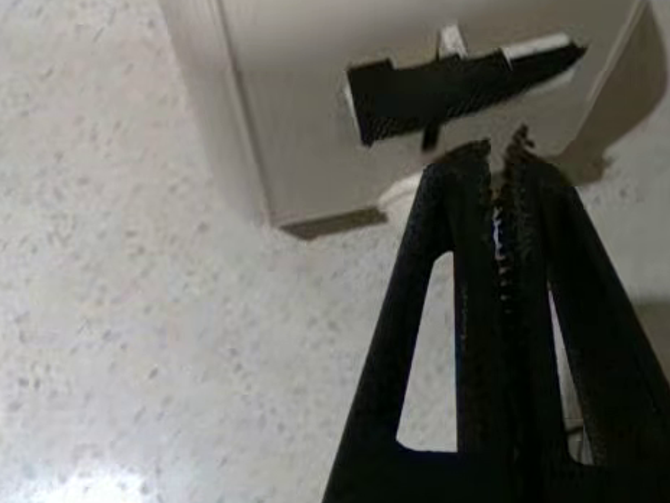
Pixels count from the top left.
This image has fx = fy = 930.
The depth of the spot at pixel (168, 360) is 34.6cm.
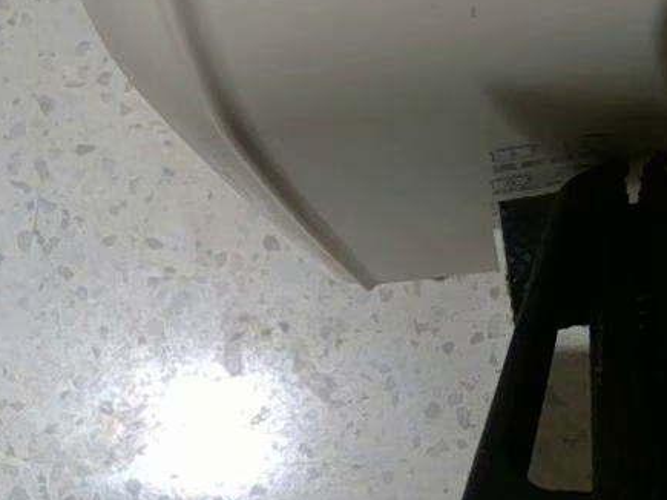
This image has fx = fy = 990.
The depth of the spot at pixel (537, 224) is 12.0cm.
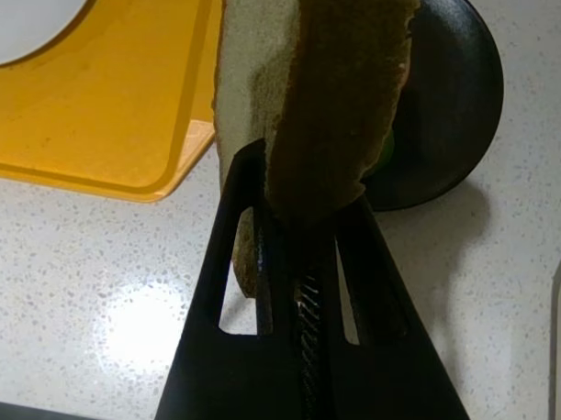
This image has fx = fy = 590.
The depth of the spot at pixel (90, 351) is 45.3cm.
